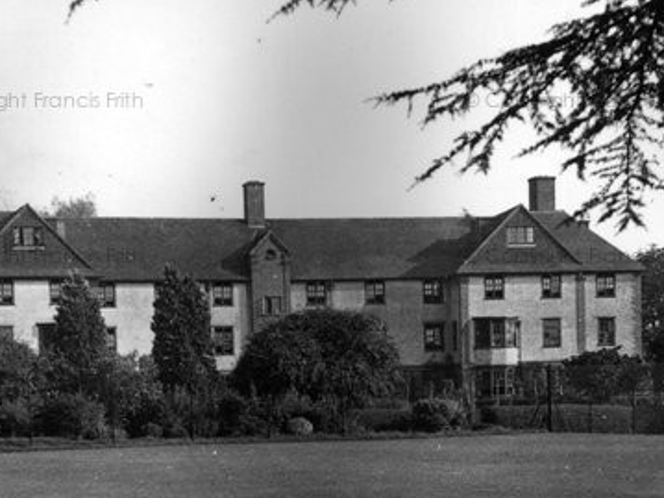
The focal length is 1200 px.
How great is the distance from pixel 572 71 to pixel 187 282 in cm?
4982

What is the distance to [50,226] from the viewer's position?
6076cm

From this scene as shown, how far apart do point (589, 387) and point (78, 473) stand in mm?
26501

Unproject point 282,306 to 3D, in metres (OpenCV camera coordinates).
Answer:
(-2.60, 2.99, 62.74)

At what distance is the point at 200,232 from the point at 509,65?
60.2m

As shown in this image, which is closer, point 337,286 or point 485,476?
point 485,476

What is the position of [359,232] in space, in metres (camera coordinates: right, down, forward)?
(1.55, -0.93, 67.32)

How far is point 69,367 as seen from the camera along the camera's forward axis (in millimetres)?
46843

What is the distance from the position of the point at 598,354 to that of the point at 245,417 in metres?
25.7

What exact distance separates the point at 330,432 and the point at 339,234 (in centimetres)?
3022

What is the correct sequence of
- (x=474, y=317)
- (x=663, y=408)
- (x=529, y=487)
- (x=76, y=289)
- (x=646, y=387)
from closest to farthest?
(x=529, y=487) → (x=663, y=408) → (x=646, y=387) → (x=76, y=289) → (x=474, y=317)

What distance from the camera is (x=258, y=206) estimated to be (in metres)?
66.5

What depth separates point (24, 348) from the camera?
43.4m

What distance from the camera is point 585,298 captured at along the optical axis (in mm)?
64580

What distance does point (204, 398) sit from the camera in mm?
37953

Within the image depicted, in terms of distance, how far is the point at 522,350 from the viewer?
63.7 meters

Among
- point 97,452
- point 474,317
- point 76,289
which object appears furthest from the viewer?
point 474,317

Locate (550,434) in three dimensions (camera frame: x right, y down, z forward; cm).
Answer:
(673, 570, 3705)

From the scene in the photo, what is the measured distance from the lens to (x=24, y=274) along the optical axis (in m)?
58.8

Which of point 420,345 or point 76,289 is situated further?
point 420,345

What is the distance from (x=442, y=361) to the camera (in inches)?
2540

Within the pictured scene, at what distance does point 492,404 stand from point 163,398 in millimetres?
13655

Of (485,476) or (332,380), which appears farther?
(332,380)
